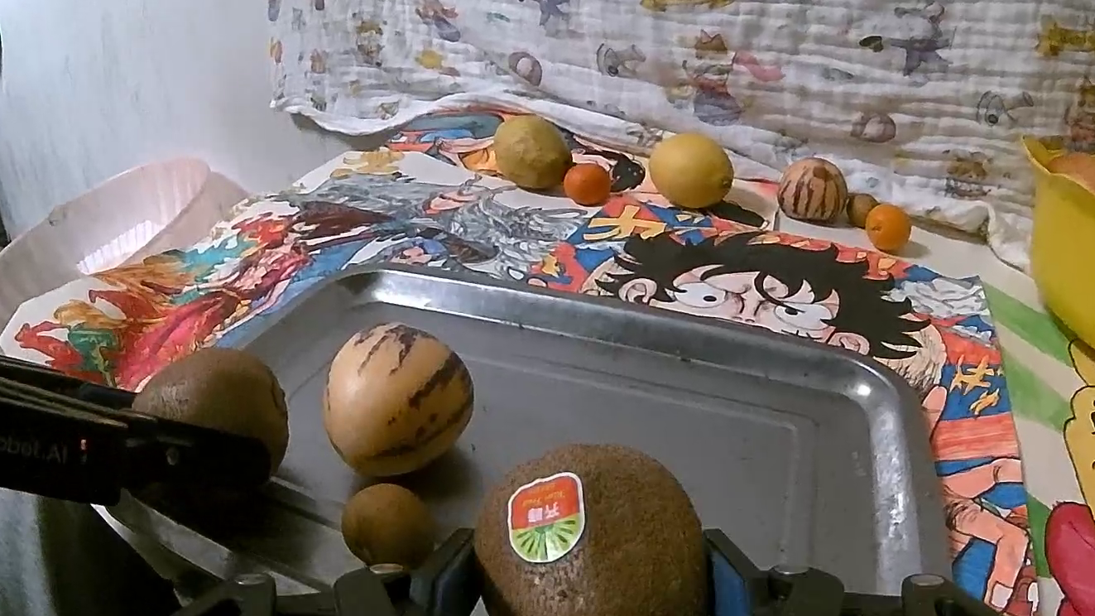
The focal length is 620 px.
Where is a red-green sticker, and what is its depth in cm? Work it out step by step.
Position in the image: (547, 518)
Endpoints: (508, 523), (585, 513)
Size in pixels = √((585 - 508)² + (523 - 513)²) = 78 px
Real size ≈ 1.6 cm
Depth = focal length · real size / size in pixels = 620 · 1.6 / 78 = 12.7 cm
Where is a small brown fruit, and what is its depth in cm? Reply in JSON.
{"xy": [386, 523], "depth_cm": 17.2}
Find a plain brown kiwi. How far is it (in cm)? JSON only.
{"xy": [215, 399], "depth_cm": 18.2}
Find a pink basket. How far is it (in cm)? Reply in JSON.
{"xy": [87, 229], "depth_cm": 88.6}
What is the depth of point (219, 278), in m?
0.34
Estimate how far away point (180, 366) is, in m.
0.19
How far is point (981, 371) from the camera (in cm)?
26.7
